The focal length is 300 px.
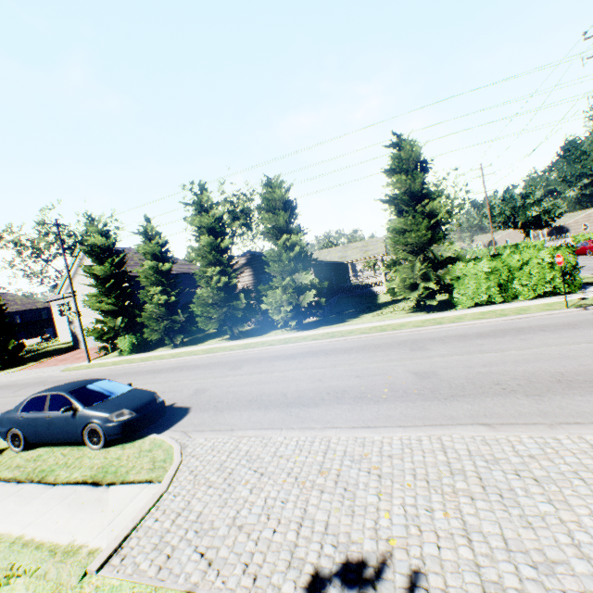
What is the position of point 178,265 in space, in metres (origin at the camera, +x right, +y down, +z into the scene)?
(-16.42, -4.32, 41.22)

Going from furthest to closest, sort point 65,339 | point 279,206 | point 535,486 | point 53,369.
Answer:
point 65,339
point 53,369
point 279,206
point 535,486

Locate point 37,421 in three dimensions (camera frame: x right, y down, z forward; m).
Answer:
(-7.26, 3.49, 8.31)

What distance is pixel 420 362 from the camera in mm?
9773

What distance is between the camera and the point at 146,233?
78.8ft

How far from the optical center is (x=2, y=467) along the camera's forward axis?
7.84 m

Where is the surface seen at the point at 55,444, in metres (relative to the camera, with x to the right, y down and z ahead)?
(-7.08, 4.34, 8.70)

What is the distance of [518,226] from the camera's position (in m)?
58.5

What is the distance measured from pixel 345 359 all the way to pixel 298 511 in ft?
25.2

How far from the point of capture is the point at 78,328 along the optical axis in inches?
1361

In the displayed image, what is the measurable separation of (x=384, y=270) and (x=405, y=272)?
1.36 m

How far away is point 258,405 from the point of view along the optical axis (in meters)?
8.84

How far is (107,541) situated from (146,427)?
3918 millimetres

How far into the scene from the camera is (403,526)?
3836mm

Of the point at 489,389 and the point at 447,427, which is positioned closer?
the point at 447,427

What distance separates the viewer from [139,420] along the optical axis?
801cm

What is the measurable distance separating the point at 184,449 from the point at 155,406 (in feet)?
7.31

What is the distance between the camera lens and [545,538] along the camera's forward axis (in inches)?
131

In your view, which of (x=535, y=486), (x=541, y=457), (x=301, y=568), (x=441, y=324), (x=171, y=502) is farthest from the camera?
(x=441, y=324)

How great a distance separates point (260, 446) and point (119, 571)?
117 inches

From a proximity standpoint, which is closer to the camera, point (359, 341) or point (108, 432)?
point (108, 432)

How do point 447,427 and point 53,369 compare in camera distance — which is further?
point 53,369

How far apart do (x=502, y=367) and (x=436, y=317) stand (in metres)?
7.92
